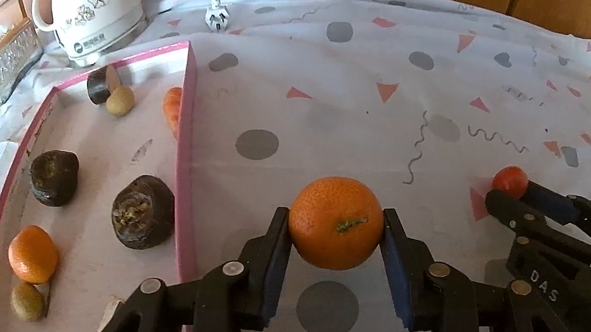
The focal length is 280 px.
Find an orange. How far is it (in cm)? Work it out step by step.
Location: (335, 217)
Edges: (288, 223), (383, 223)
Span in the image = 383 − 288 = 95 px
Actual span ≈ 3.5 cm
Depth = focal length × actual span ÷ span in the image = 280 × 3.5 ÷ 95 = 10.3 cm
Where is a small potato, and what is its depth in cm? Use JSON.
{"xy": [119, 104], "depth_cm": 18.6}
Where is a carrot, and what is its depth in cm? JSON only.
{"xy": [173, 97], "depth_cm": 18.7}
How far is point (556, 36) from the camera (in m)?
0.42
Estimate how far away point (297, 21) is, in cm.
33.6
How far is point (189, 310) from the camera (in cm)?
6.1
